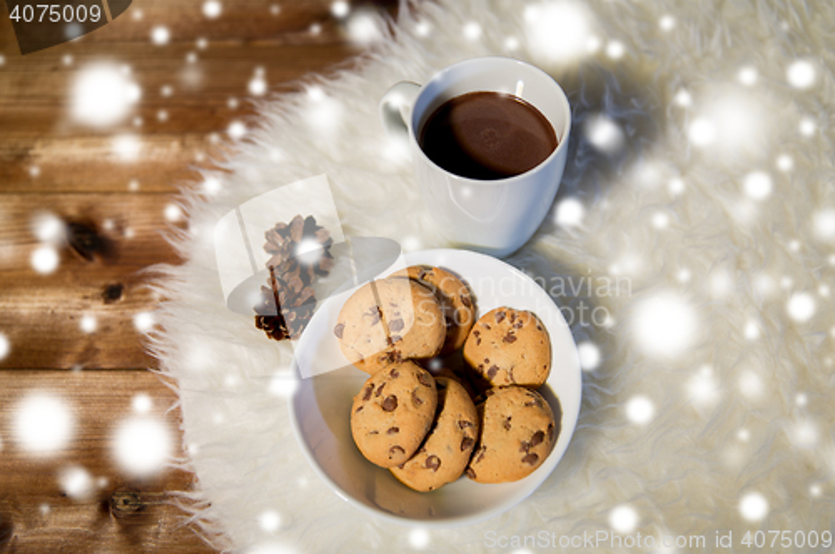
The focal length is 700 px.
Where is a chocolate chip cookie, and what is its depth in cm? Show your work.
Position in the image: (389, 324)
Edge pixels: (336, 336), (441, 311)
Apparent size = sqrt((441 - 336)^2 + (336 - 311)^2) = 108 px
Actual size ≈ 6.1 cm
Depth = focal length * actual size / apparent size = 700 * 6.1 / 108 = 39.5 cm
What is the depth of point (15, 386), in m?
0.489
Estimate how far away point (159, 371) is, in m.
0.476
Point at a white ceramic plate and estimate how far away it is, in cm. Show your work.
Position in the image: (346, 381)
Edge pixels: (316, 471), (563, 321)
Apparent size = sqrt((563 - 316)^2 + (471 - 321)^2) = 289 px
Actual size ≈ 16.0 cm
Depth = focal length * actual size / apparent size = 700 * 16.0 / 289 = 38.8 cm
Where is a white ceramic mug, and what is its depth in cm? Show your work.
Position in the image: (476, 197)
Edge pixels: (456, 64), (510, 252)
Apparent size = sqrt((510 - 456)^2 + (252 - 64)^2) = 196 px
Actual size ≈ 11.7 cm
Depth = focal length * actual size / apparent size = 700 * 11.7 / 196 = 41.8 cm
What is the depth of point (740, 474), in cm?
43.5
